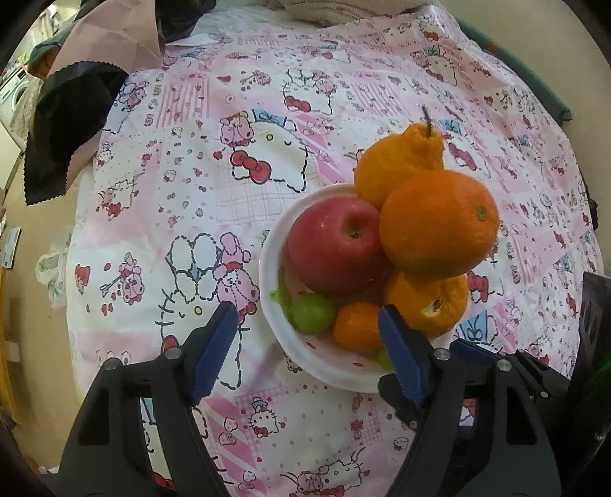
The white plate at (344, 370) and the red apple at (336, 254) sit about 9.5 centimeters from each other.
The green fruit at (312, 313) is roughly 3.3 centimeters across.
The scene depth at the green fruit at (312, 313) is 17.3 centimeters.
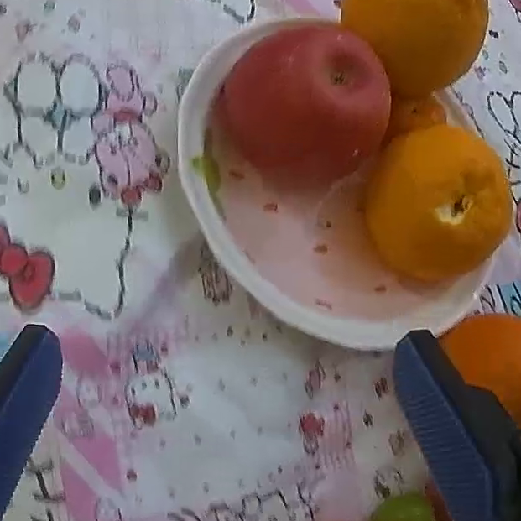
The red apple at (304, 105) and the white bowl at (299, 252) sit about 8.1 centimeters from each other.
The red apple at (304, 105) is roughly 8.4 centimeters across.
The scene depth at the orange at (439, 192) is 23.0 centimeters.
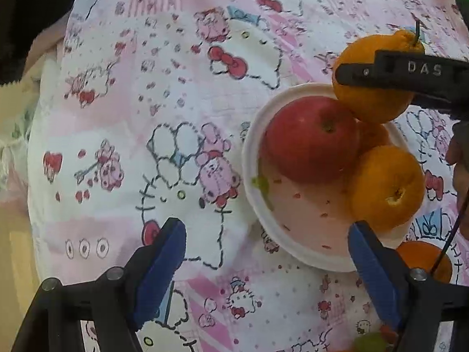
The large orange at (386, 190) and the red apple at (310, 138) sit about 8.1 centimeters from each other.
The scene depth at the large orange at (386, 190) is 20.1 centimeters.
